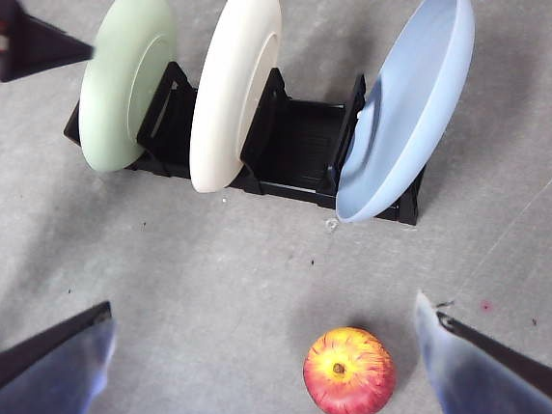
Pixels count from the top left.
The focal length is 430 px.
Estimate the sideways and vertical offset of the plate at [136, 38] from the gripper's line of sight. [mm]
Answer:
124 to the left and 92 up
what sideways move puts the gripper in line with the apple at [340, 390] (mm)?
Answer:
13 to the right
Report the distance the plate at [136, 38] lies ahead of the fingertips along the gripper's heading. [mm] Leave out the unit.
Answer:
332
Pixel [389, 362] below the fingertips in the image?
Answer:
yes
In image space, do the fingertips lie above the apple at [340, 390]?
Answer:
yes
